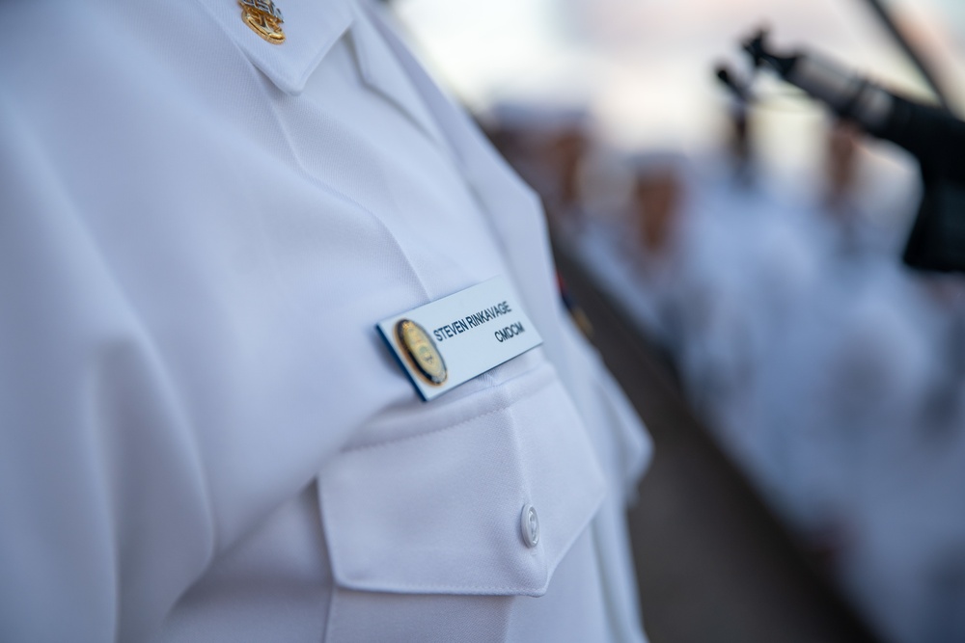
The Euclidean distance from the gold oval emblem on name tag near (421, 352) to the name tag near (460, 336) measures 0.022 meters.
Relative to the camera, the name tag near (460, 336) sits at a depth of 0.312 meters.
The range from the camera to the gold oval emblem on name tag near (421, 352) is 0.295 meters.
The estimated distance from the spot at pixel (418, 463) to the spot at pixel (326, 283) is 0.069 meters.
